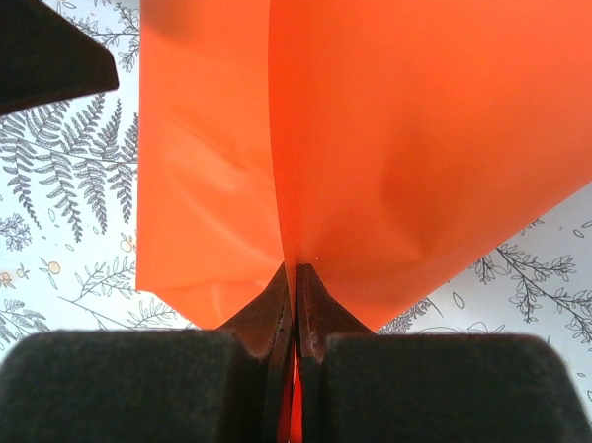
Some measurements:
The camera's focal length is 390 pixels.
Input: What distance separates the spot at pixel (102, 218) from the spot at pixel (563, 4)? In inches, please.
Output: 9.6
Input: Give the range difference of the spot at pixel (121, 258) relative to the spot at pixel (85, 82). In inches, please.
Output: 4.0
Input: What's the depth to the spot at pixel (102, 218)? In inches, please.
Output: 9.0
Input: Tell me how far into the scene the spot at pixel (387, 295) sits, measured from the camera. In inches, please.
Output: 7.1
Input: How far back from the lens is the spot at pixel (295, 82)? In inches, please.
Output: 6.8
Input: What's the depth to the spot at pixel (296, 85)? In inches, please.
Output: 6.8
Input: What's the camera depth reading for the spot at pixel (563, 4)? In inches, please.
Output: 5.8
